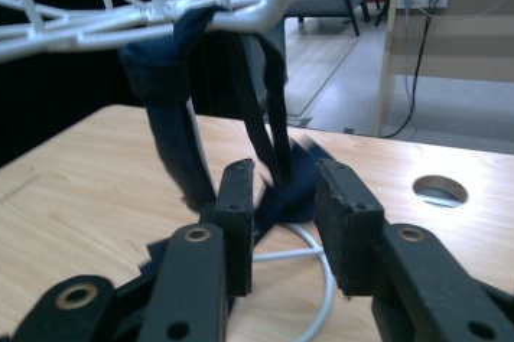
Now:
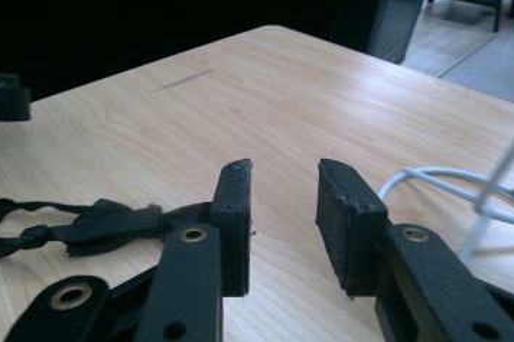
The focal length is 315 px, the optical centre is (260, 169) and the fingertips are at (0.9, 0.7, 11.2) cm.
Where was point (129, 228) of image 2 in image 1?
out of view
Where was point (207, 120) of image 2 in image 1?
[23, 236]
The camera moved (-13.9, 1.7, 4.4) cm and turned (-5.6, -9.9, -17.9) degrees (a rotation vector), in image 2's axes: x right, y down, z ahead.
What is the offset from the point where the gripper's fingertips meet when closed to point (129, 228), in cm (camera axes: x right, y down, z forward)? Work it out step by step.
In image 1: out of view, so can't triangulate
Depth: about 19.7 cm
Right of the camera = (x - centre x) * depth / focal length = (129 - 260) * 19.7 / 315 = -8.2 cm
Down from the camera = (y - centre y) * depth / focal length = (228 - 169) * 19.7 / 315 = 3.7 cm
From the fingertips = (right, down, depth) - fingertips = (-8.2, 3.7, 19.7) - (0.9, 0.7, 11.2) = (-9.1, 3.0, 8.5) cm
If I closed now, would that point be between the fingertips? no
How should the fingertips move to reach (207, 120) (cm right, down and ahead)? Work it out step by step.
In image 1: (23, 236)
Lens distortion: small
Without the rotation = (23, 236) rotated by (5.6, 9.9, 17.9) degrees = (96, 140)
Parallax in x = 96 - 207 = -111 px
Pixels from centre = 96 - 260 = -164 px
Depth = (focal length * move right - pixels from centre * move ahead) / parallax = (315 * (-13.9) - (-164) * 4.4) / (-111) = (-4378.5 - (-721.6)) / (-111) = -3656.9 / (-111) = 32.9 cm
Right of the camera = (x - centre x) * depth / focal length = (207 - 260) * 32.9 / 315 = -5.5 cm
Down from the camera = (y - centre y) * depth / focal length = (120 - 169) * 32.9 / 315 = -5.1 cm
From the fingertips = (right, down, depth) - fingertips = (-5.5, -5.1, 32.9) - (0.9, 0.7, 11.2) = (-6.4, -5.8, 21.7) cm
If I closed now, would that point be between the fingertips? no
